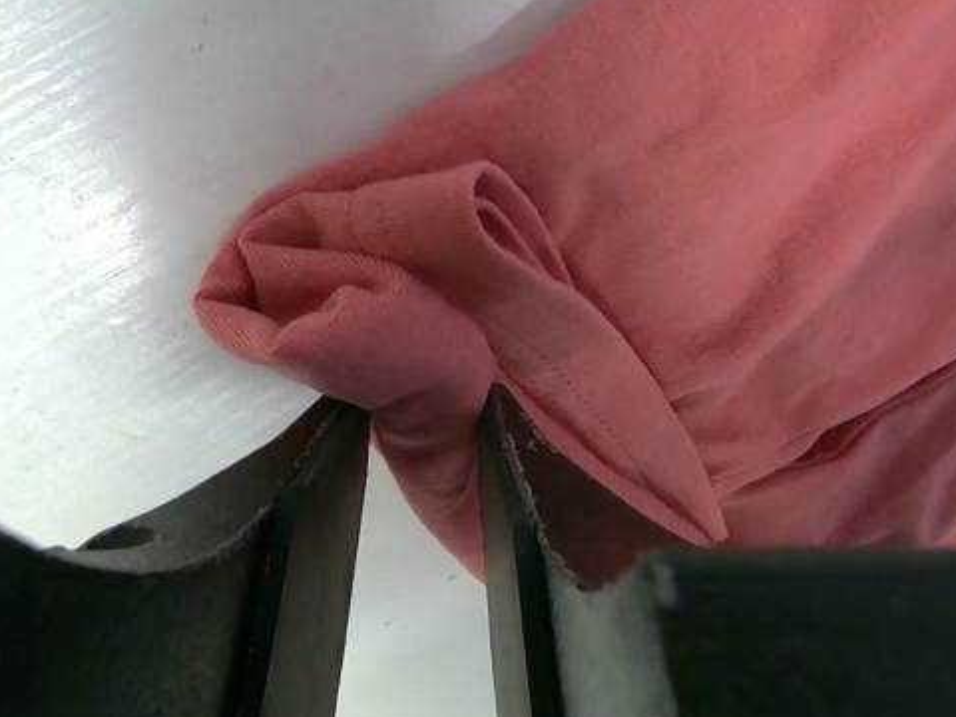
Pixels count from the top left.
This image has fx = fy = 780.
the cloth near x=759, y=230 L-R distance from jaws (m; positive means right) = 0.064
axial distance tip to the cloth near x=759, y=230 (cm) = 2.5
